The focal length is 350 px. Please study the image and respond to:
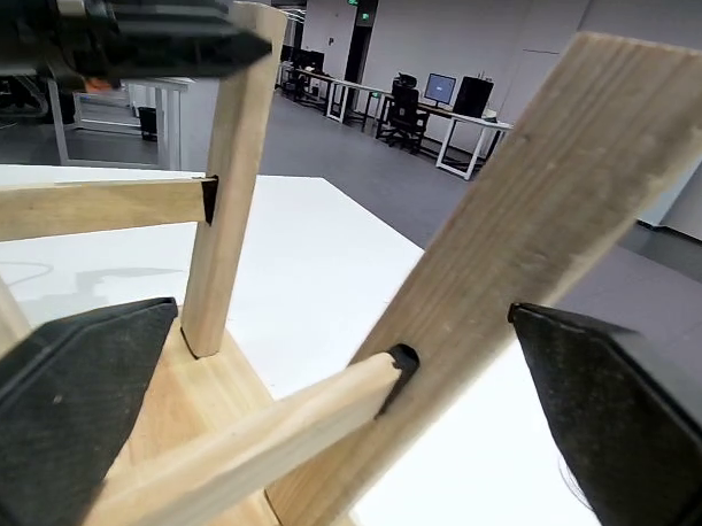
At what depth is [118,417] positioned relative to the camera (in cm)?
7.0

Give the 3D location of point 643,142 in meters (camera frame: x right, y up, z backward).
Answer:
(0.073, 0.030, -0.089)

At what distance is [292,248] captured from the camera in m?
0.468

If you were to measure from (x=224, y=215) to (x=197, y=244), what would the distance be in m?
0.041

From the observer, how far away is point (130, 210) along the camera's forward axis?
21.8 cm

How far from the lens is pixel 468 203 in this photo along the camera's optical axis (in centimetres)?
11.6

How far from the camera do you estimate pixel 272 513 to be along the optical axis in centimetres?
17.6

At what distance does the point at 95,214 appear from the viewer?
0.682 feet

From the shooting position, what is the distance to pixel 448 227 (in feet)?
0.392

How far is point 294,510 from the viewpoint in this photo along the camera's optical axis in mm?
167

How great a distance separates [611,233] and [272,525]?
197 mm

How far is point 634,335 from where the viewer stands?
66 mm

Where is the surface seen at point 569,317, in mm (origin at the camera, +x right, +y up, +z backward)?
(49, -12, -79)

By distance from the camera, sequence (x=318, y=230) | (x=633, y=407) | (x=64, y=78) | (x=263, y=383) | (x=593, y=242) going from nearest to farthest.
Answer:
(x=633, y=407) → (x=593, y=242) → (x=64, y=78) → (x=263, y=383) → (x=318, y=230)

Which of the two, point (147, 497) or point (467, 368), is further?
point (467, 368)

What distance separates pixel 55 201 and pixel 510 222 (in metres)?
0.231

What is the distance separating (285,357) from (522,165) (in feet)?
0.774

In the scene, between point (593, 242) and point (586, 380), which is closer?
point (586, 380)

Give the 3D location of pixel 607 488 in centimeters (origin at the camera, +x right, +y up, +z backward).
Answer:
(4.7, -4.1, -6.1)

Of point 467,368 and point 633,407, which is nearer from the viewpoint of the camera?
point 633,407

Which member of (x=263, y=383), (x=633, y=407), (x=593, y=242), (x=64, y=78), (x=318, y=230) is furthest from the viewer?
(x=318, y=230)

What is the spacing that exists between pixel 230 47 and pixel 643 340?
0.711 ft

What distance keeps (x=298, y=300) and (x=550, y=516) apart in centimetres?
26.9
